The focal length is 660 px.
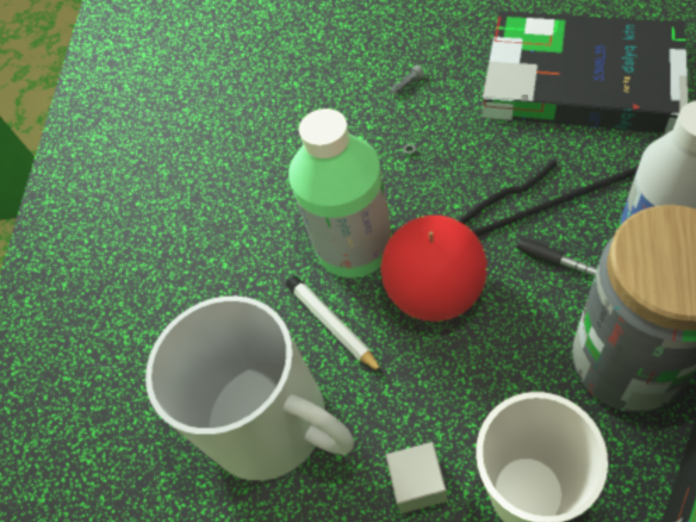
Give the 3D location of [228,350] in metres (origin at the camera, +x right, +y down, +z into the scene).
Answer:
(-0.079, 0.060, 0.450)

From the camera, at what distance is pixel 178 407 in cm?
41.1

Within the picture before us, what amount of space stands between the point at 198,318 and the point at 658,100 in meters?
0.409

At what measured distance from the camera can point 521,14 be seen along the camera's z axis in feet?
1.993

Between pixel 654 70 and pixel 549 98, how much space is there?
97 mm

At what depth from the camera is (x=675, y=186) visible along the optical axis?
0.386 meters

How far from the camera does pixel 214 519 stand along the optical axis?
1.426ft

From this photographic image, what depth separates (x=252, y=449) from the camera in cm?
38.9

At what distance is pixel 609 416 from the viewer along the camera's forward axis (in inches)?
16.76

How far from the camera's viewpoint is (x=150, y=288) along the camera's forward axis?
1.762 feet

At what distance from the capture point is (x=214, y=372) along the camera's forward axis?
0.457 meters

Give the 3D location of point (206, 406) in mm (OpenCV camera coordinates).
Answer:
(-96, 99, 461)
